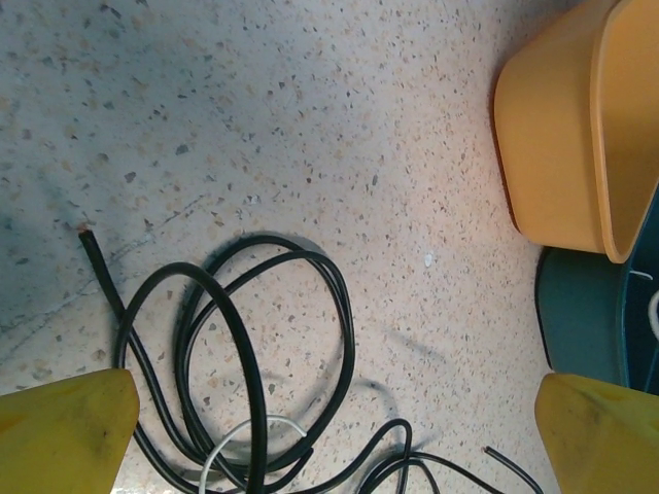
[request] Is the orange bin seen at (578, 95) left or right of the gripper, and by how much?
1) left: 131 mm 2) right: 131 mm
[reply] 2
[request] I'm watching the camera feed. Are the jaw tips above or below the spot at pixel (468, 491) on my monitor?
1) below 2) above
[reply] 2
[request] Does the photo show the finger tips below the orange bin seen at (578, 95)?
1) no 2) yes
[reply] 2
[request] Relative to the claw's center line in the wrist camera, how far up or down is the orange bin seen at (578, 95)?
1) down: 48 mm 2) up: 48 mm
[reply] 2
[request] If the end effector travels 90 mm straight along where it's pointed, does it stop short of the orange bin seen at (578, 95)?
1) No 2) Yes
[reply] 2
